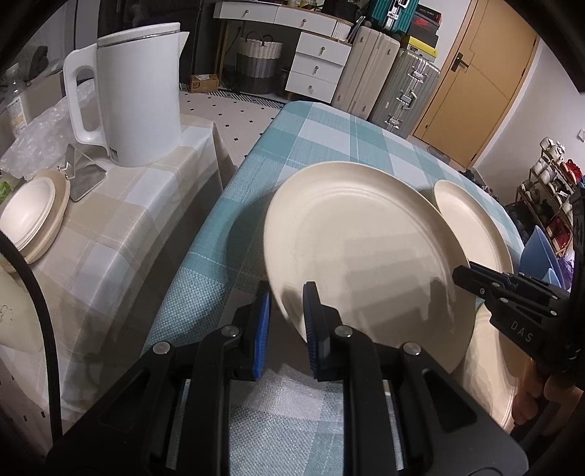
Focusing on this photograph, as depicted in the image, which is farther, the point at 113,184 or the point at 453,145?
the point at 453,145

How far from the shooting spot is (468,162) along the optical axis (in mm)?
2224

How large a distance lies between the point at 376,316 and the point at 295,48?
7.001ft

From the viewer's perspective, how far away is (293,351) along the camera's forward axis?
5.78 inches

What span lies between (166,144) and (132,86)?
0.14 m

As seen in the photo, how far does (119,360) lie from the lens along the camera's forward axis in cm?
24.7

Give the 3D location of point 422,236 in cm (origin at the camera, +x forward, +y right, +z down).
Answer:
(22.6, 15.9, 1.0)

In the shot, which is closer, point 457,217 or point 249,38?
point 457,217

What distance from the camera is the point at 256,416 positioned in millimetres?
110

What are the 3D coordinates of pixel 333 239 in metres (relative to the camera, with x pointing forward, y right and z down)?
(0.196, 0.042, 0.010)

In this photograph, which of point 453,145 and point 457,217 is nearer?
point 457,217

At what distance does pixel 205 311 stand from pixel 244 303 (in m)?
0.03

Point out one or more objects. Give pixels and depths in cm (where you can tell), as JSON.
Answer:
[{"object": "large cream plate", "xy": [365, 253], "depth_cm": 19.7}, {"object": "white kettle", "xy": [135, 94], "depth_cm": 25.6}, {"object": "blue dish", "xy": [537, 256]}, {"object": "metal stand", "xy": [82, 171]}]

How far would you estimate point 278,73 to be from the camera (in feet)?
5.71

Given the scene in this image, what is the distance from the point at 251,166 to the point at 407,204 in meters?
0.19

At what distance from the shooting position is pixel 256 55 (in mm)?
1465

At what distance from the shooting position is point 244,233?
20.1cm

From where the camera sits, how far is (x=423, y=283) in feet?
0.63
